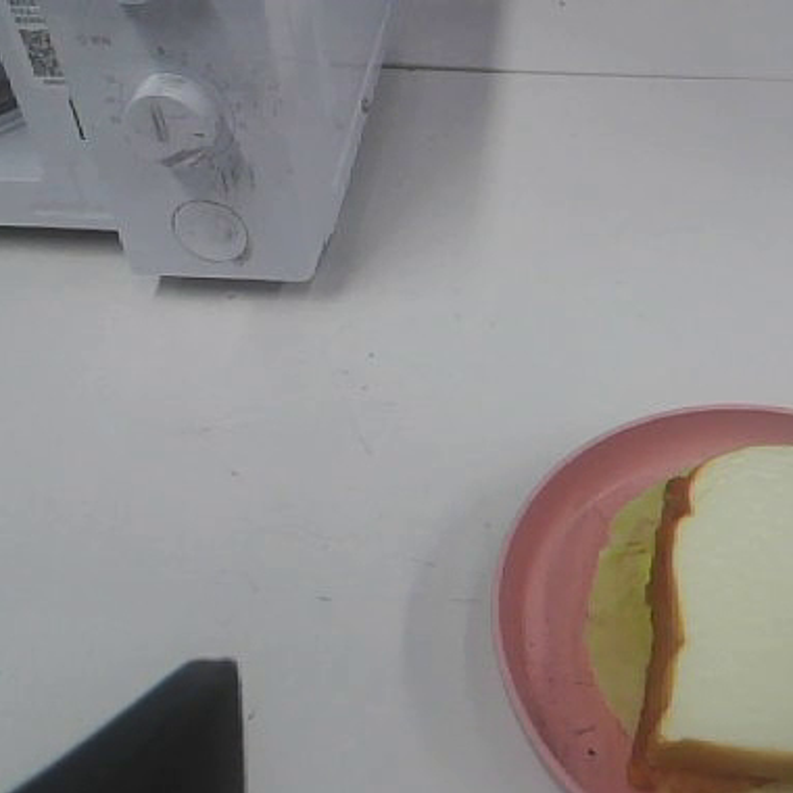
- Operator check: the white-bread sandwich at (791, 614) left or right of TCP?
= right
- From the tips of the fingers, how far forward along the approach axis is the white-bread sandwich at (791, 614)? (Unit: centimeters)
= 21.2
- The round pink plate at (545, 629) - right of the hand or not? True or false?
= True.
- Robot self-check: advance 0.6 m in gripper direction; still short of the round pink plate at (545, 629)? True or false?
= False.
